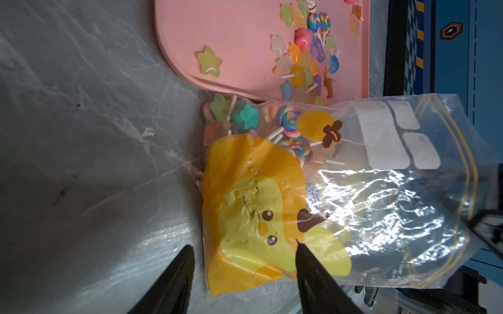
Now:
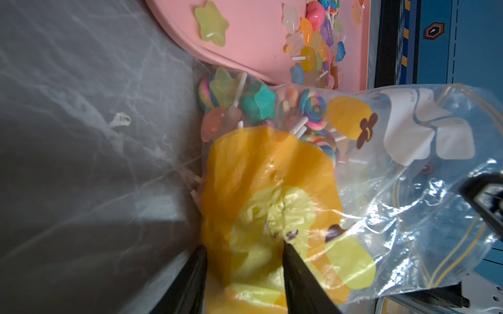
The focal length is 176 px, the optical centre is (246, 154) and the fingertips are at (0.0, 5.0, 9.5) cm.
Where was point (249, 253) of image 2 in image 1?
[232, 223]
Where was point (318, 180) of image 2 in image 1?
[285, 172]
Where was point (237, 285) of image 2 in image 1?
[225, 248]
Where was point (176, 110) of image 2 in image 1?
[184, 124]
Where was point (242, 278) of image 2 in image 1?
[228, 242]
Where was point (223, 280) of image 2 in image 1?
[216, 244]
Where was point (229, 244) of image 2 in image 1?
[218, 215]
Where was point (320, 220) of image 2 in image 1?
[288, 203]
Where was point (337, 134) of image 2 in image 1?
[309, 139]
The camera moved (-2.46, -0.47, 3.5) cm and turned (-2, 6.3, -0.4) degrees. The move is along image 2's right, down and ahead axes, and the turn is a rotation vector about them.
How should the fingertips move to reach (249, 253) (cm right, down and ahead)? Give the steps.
Match in image 1: (232, 223)
Lens distortion: small
Without the rotation = (232, 223) rotated by (2, -6.3, 0.4) degrees = (212, 217)
Disparity in x = 212 - 249 = -37 px
Pixels from centre = 212 - 246 = -34 px
Depth = (focal length × move right - pixels from centre × move ahead) / disparity = (176 × (-2.46) - (-34) × 3.5) / (-37) = (-432.96 - (-119)) / (-37) = -313.96 / (-37) = 8.5 cm
Right of the camera ≈ 0.2 cm
Down from the camera ≈ 4.5 cm
From the fingertips = (right, down, depth) - fingertips = (0.2, 4.5, 8.5) - (0.0, 5.0, 9.5) = (0.2, -0.5, -1.0) cm
Would closing now pinch that exact spot? yes
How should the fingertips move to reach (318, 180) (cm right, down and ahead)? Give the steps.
Match in image 1: (285, 172)
Lens distortion: small
Without the rotation = (285, 172) rotated by (2, -6.3, 0.4) degrees = (265, 166)
Disparity in x = 265 - 318 = -53 px
Pixels from centre = 265 - 246 = 19 px
Depth = (focal length × move right - pixels from centre × move ahead) / disparity = (176 × (-2.46) - 19 × 3.5) / (-53) = (-432.96 - 66.5) / (-53) = -499.46 / (-53) = 9.4 cm
Right of the camera = (x - centre x) × depth / focal length = (318 - 246) × 9.4 / 176 = 3.8 cm
Down from the camera = (y - centre y) × depth / focal length = (180 - 154) × 9.4 / 176 = 1.4 cm
From the fingertips = (right, down, depth) - fingertips = (3.8, 1.4, 9.4) - (0.0, 5.0, 9.5) = (3.8, -3.6, -0.1) cm
Would closing now pinch that exact spot? no
